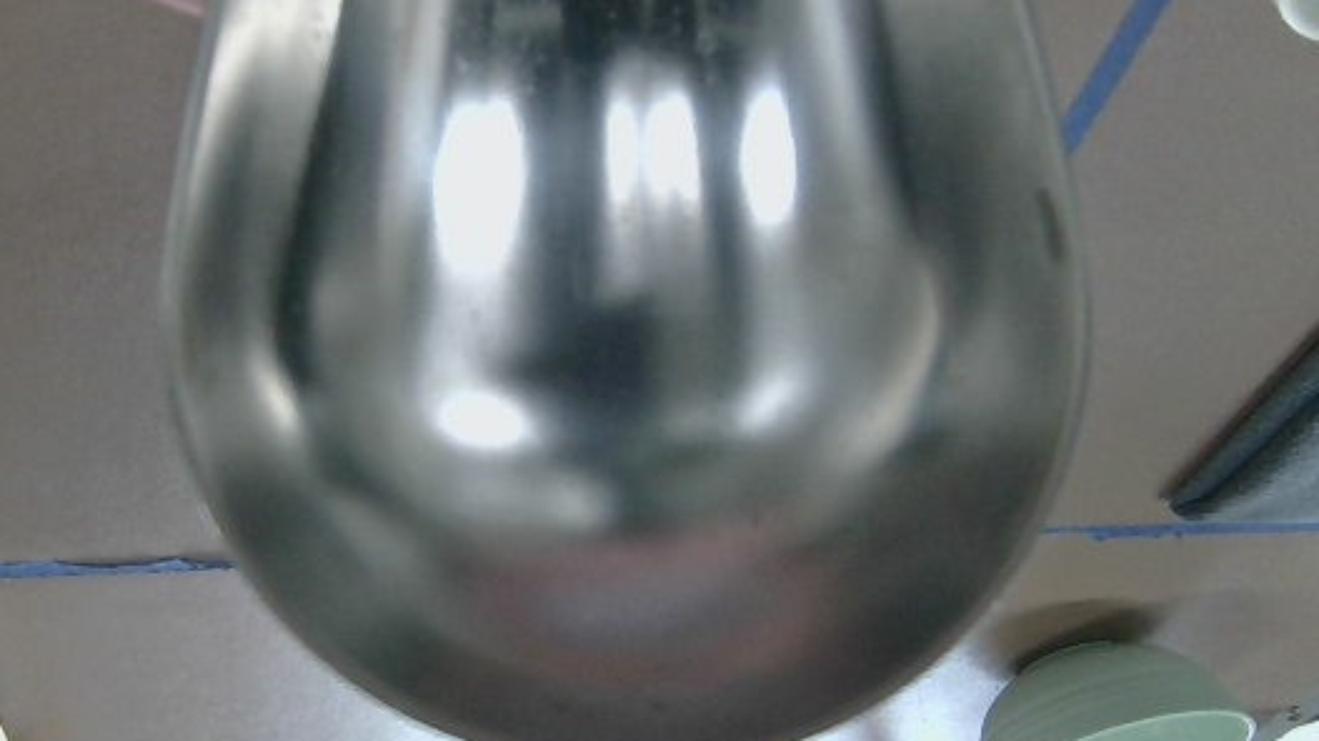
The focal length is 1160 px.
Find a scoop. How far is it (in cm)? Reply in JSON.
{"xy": [621, 286], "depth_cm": 9.5}
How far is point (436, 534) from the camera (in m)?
0.098
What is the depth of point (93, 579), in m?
0.426
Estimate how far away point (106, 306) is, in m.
0.324
